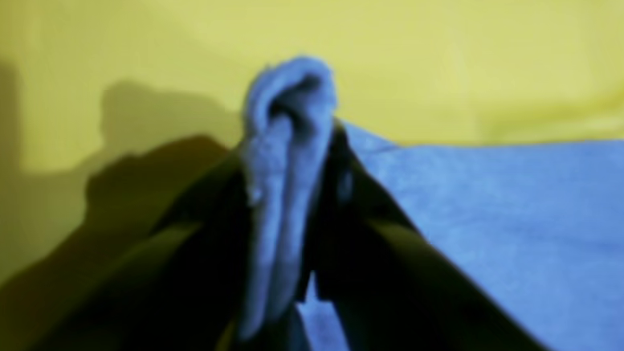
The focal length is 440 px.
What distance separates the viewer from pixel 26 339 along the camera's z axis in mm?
114

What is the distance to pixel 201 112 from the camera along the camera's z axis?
5.89 inches

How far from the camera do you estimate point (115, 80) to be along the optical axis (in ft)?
0.453

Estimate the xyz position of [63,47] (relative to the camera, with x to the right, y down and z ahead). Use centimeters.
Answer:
(-7.8, -4.0, 13.2)

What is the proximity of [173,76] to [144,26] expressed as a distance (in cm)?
1.9

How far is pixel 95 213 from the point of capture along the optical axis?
0.128 m

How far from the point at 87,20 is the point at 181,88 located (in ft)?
0.118

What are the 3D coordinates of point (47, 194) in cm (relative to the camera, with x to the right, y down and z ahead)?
(-7.8, 0.6, 12.3)

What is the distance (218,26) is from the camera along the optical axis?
0.519 feet

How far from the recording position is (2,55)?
0.404 ft

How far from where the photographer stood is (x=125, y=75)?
14.0cm

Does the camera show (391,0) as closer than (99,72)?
No

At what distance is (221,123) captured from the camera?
0.498ft

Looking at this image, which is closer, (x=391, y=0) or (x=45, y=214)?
(x=45, y=214)

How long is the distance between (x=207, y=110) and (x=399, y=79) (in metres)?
0.091

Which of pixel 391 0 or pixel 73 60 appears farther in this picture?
pixel 391 0

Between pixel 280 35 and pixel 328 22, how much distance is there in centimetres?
2.5

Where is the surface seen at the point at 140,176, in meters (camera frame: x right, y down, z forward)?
(-0.055, 0.000, 0.137)

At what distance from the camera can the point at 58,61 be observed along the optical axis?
5.15 inches

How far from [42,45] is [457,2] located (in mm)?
193
